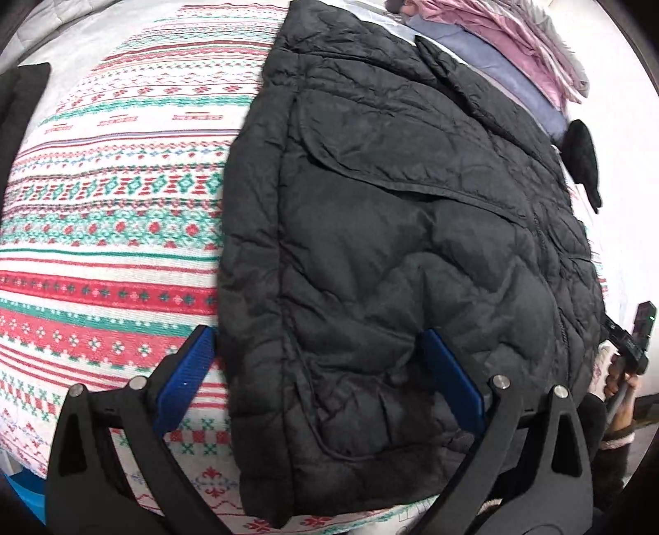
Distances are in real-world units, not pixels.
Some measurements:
Euclidean pixel x=342, y=380–pixel x=111, y=354: 107 millimetres
straight-line distance pixel x=316, y=128 to pixel x=253, y=217: 71 millimetres
depth at pixel x=397, y=192: 127 millimetres
Euclidean pixel x=395, y=265–pixel x=275, y=177: 69 millimetres
